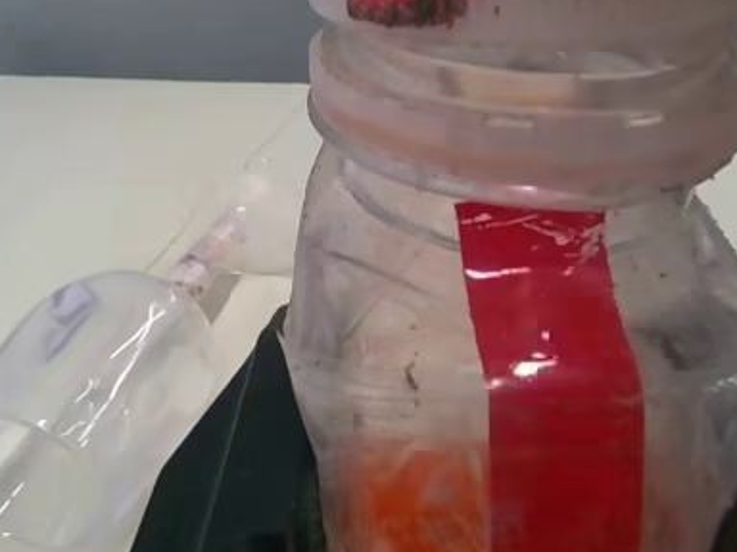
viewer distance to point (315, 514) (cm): 6
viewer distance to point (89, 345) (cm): 25
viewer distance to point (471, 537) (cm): 6
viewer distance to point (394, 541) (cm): 6
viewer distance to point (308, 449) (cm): 6
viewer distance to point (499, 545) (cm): 6
